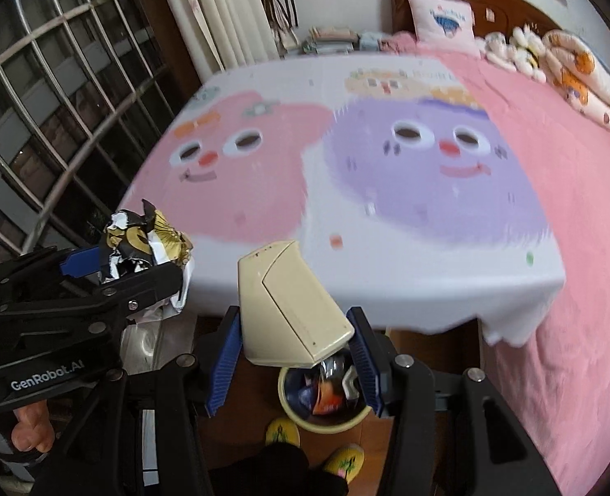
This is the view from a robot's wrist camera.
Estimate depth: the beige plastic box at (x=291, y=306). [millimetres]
Around 107 millimetres.

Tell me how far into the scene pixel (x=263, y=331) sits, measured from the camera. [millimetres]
Depth: 102 millimetres.

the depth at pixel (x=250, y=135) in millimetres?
Estimated at 380 millimetres.

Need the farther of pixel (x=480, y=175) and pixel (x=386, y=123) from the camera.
Pixel (x=386, y=123) is more distant.

